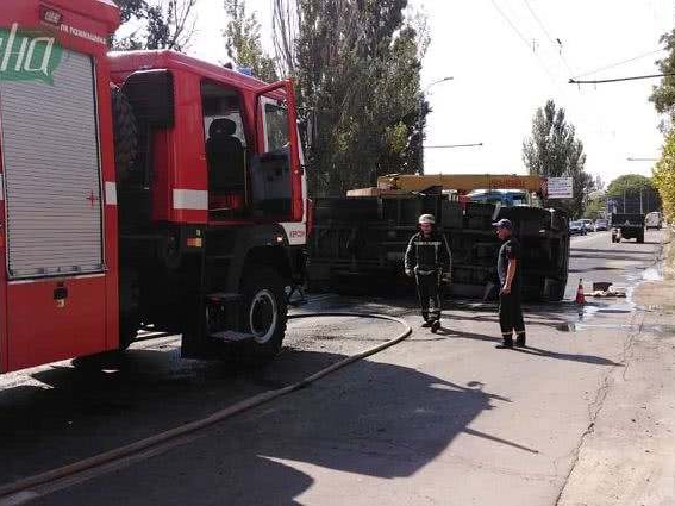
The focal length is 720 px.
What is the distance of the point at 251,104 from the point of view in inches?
303

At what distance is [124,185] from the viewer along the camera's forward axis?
639 cm

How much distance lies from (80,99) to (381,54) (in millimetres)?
22964

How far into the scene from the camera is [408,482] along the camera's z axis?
4.42 m

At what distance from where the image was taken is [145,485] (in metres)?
4.41

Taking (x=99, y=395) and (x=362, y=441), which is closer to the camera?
(x=362, y=441)

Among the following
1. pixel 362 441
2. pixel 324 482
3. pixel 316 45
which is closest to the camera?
pixel 324 482

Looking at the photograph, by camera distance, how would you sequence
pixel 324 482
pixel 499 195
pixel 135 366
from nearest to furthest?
1. pixel 324 482
2. pixel 135 366
3. pixel 499 195

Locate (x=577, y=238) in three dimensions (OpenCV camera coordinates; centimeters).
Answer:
(2080, -124, 6117)

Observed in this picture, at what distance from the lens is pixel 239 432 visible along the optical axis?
5.48 m

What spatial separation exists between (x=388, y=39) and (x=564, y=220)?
19.9m

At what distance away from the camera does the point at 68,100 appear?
541cm

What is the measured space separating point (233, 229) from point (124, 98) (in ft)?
5.72

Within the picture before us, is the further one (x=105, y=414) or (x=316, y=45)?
(x=316, y=45)

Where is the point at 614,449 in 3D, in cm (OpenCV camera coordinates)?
(197, 140, 502)

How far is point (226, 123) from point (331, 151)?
14.8 metres

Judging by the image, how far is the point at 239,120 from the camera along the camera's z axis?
756 cm

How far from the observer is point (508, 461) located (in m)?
4.80

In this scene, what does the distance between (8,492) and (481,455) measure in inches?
117

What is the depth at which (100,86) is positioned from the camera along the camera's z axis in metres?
5.67

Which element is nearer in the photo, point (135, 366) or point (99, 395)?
point (99, 395)

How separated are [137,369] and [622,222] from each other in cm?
4859

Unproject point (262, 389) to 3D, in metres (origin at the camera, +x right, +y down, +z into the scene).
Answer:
(-0.71, 1.30, 6.85)
